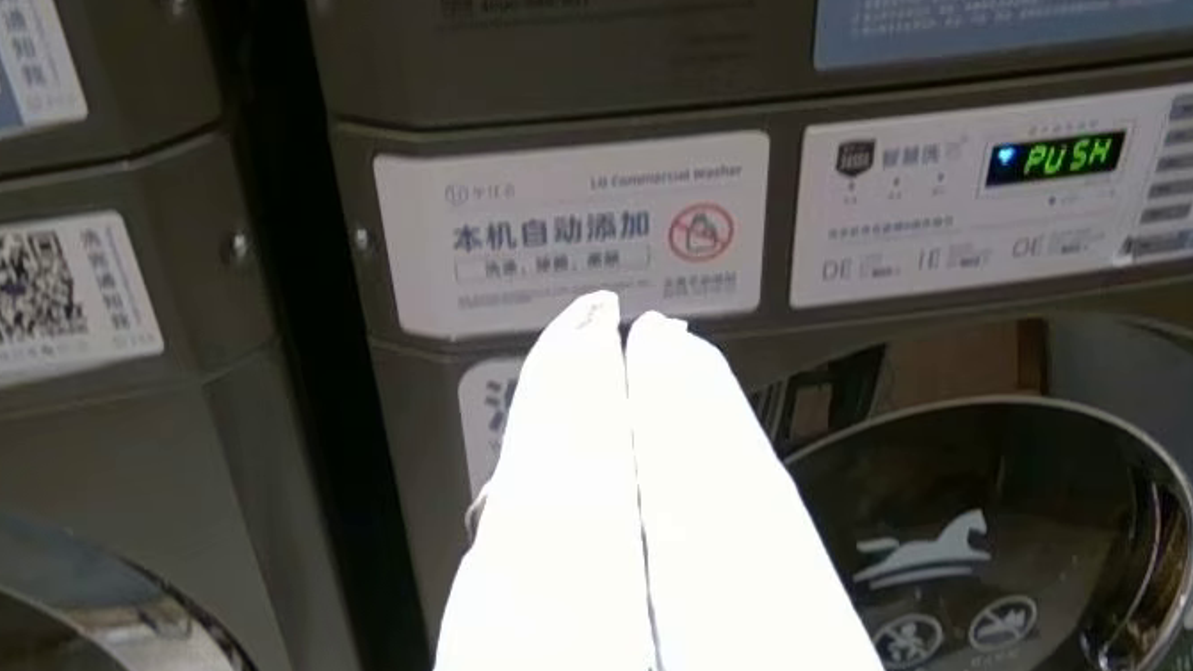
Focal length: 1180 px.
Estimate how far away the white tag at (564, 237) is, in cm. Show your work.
Real size ≈ 19.1 cm
Opposite edges: (386, 249), (763, 224)
Size in the image = √((763 − 386)² + (249 − 224)²) = 378 px
Depth = focal length × real size / size in the image = 1180 × 19.1 / 378 = 59.6 cm
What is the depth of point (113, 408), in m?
0.640
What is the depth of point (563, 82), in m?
0.534
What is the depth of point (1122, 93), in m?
0.564
